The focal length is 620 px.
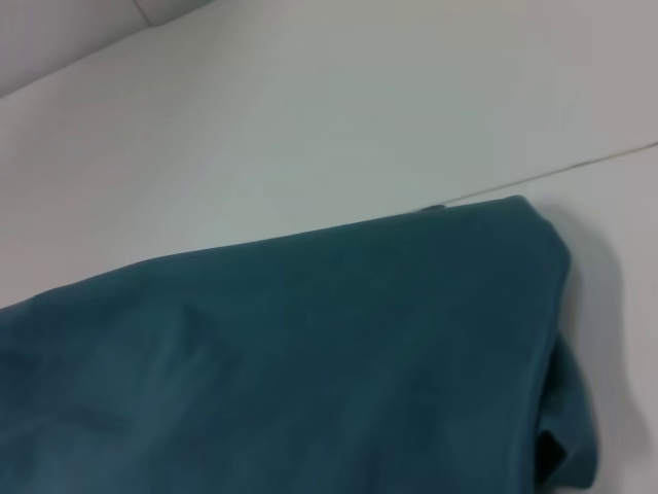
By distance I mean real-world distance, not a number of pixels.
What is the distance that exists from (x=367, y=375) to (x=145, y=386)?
0.16 meters

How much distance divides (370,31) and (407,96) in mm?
150

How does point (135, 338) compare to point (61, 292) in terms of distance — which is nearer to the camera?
point (135, 338)

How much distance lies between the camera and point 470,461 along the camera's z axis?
270 mm

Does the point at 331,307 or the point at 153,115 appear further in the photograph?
the point at 153,115

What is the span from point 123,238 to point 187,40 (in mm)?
410

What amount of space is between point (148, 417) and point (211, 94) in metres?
0.42

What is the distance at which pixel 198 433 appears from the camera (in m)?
0.35

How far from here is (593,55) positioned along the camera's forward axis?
437 millimetres

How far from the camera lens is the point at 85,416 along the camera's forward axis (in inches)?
16.08

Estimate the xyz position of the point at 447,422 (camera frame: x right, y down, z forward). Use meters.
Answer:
(0.052, 0.080, 0.290)

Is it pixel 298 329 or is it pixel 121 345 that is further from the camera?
pixel 121 345

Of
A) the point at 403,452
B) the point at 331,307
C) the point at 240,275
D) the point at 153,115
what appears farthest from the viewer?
the point at 153,115

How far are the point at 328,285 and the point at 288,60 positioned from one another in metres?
0.36

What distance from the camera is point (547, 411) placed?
0.888 feet

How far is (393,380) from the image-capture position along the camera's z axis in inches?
12.64

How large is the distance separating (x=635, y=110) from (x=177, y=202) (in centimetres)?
37.6

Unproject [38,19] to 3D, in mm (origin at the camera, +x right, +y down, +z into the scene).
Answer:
(-471, -367, 1001)

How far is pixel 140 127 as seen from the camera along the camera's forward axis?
2.395 feet

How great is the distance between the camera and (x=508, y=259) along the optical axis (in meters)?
0.33

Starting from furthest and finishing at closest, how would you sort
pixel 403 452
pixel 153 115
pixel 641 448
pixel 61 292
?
pixel 153 115, pixel 61 292, pixel 403 452, pixel 641 448

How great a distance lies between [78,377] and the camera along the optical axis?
1.451ft

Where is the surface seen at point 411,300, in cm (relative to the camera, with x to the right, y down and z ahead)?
(4.3, 2.8, 34.9)
